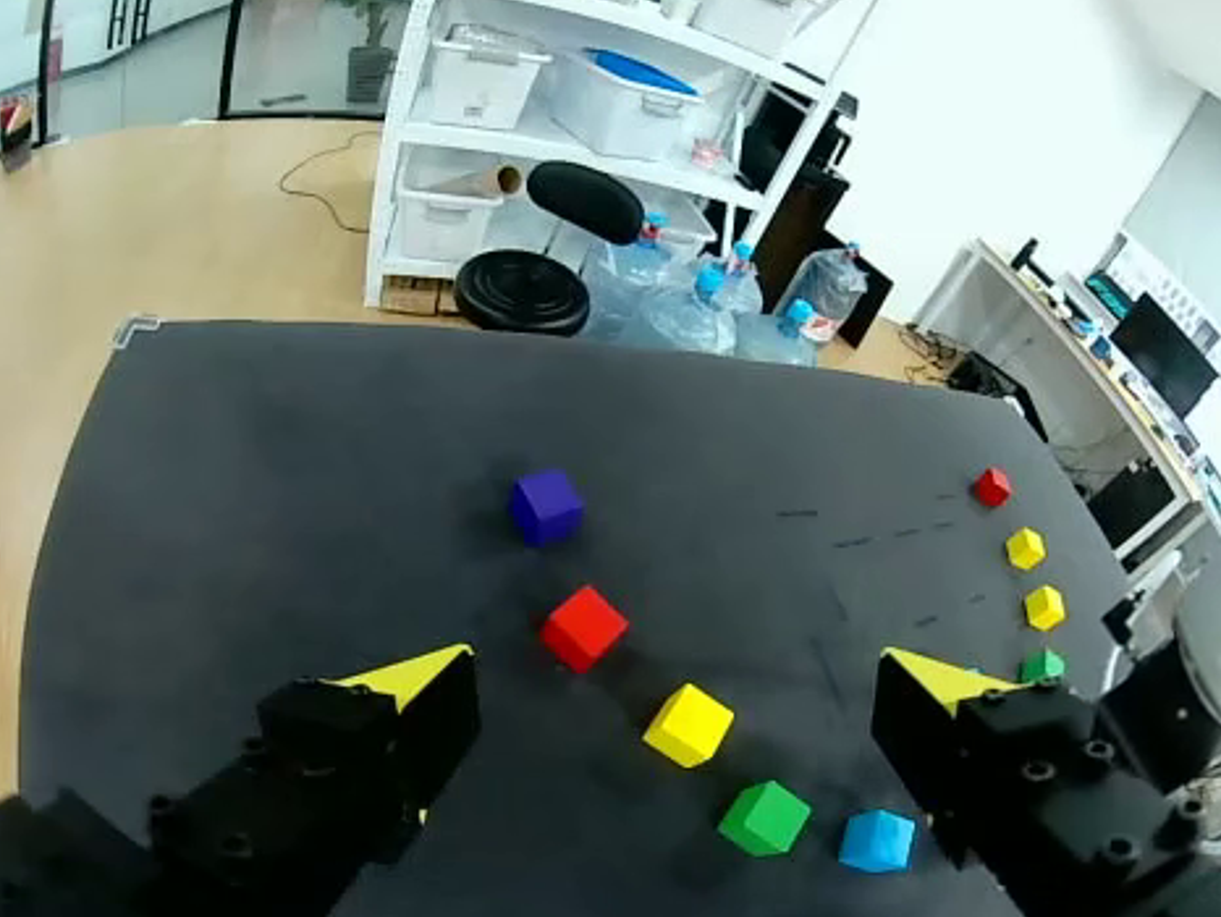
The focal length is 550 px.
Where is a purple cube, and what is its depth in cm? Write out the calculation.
Location: (548, 506)
Edges: (530, 475), (562, 538)
Size in pixels = √((562 - 530)² + (538 - 475)²) = 71 px
Actual size ≈ 4.1 cm
Depth = focal length · actual size / size in pixels = 550 · 4.1 / 71 = 31.8 cm
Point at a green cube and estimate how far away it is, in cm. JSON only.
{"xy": [769, 816], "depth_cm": 22.6}
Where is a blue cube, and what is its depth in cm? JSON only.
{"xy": [879, 837], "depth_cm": 23.4}
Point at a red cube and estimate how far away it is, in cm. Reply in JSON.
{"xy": [582, 627], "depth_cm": 26.1}
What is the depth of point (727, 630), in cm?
32.9
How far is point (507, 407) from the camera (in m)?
0.376
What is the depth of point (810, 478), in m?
0.462
